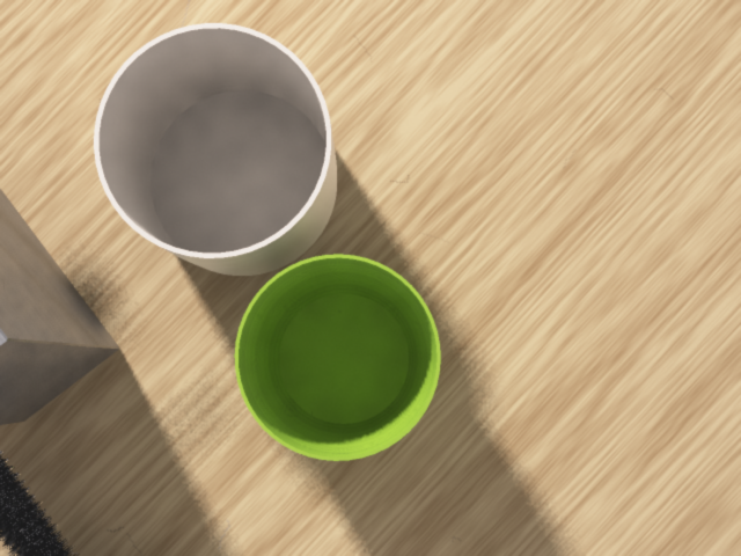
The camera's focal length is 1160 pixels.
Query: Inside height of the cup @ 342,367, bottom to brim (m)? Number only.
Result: 0.07
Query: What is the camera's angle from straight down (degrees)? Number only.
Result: 4
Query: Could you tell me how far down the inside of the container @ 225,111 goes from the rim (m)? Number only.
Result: 0.08
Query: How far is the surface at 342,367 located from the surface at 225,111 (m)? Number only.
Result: 0.11
